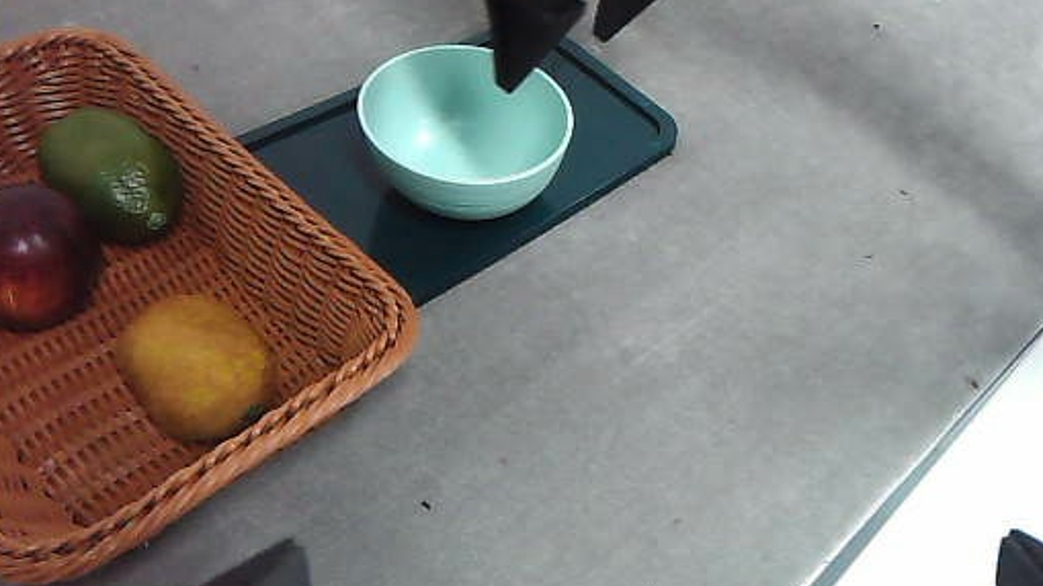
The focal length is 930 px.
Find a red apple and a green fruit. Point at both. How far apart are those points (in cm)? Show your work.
Red apple: at (31, 255), depth: about 42.0 cm
Green fruit: at (113, 173), depth: about 45.7 cm
Gap in the image plane: about 4.6 cm
Depth gap = 45.7 - 42.0 = 3.7 cm
Straight-line distance = sqrt(gap in the image plane^2 + depth gap^2) = sqrt(4.6^2 + 3.7^2) = 5.9 cm
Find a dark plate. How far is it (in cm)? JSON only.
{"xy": [621, 132], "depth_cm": 62.7}
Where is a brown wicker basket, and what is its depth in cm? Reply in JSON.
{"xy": [294, 255], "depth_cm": 46.0}
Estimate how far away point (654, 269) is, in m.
0.561
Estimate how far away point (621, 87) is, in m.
0.651
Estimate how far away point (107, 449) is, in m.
0.423
